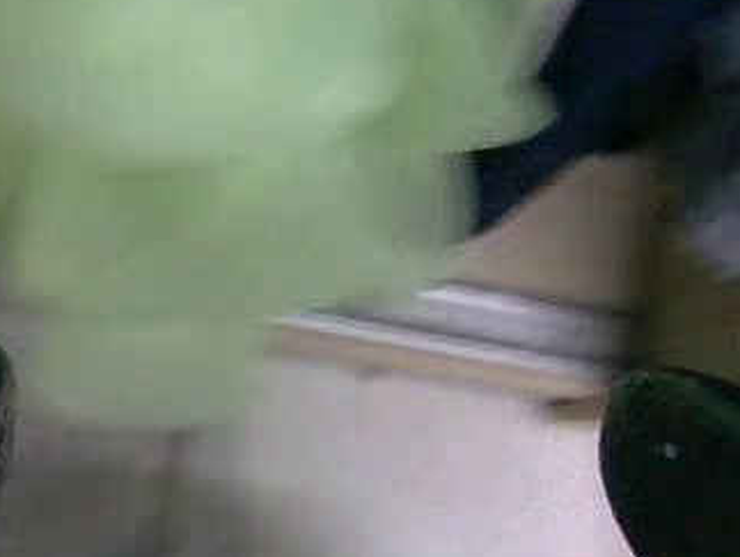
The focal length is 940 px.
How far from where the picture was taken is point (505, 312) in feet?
2.280

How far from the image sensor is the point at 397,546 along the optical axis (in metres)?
0.708

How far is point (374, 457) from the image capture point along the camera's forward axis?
71.6cm

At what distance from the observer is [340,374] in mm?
719

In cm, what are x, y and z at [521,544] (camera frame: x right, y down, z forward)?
(11.7, 21.0, 74.2)

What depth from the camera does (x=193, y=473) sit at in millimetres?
669

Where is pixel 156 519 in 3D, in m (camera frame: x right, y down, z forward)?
(-0.154, 0.174, 0.654)

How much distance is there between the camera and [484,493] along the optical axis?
2.429 feet

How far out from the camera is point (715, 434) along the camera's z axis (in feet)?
0.283

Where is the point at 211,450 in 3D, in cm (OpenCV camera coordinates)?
(-11.7, 12.7, 67.7)

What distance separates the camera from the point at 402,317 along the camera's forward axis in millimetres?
670

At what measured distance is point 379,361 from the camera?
2.301 ft
